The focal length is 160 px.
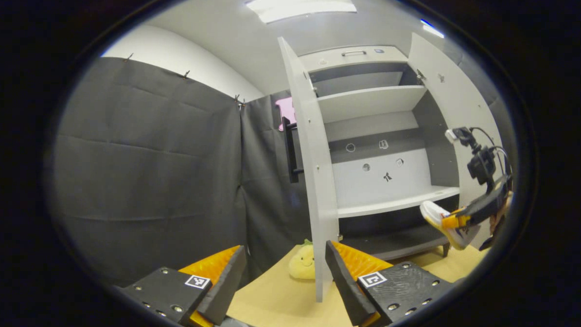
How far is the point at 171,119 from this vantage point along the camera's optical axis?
72.9cm

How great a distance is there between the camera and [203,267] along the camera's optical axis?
0.275 ft

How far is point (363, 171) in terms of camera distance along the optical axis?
714 mm

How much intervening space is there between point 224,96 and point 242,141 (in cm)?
56.3

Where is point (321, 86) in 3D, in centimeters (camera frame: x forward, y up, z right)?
(71.3, 45.8, 16.3)

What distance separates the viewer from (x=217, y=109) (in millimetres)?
1143

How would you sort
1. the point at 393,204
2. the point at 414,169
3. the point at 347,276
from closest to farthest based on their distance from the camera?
1. the point at 347,276
2. the point at 393,204
3. the point at 414,169

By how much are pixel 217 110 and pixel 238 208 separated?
92.4 cm

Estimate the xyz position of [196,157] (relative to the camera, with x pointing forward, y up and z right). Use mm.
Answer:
(856, 46, -596)

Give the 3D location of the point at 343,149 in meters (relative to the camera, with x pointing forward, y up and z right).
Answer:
(0.761, 0.082, 0.271)

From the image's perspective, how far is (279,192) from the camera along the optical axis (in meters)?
1.12

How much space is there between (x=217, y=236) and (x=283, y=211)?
20.36 inches

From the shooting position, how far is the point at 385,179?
668 millimetres

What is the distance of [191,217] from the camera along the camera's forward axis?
700 millimetres

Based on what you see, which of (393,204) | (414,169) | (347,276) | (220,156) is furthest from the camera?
(220,156)

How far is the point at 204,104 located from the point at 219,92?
29.4 cm

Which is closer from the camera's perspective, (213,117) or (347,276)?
(347,276)

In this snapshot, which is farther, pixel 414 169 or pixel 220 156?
pixel 220 156

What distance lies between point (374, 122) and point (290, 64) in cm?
59.6

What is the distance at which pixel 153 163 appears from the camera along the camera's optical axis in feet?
1.91

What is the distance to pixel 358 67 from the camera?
0.56m

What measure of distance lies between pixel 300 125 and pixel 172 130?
874mm

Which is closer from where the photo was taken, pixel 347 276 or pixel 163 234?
pixel 347 276
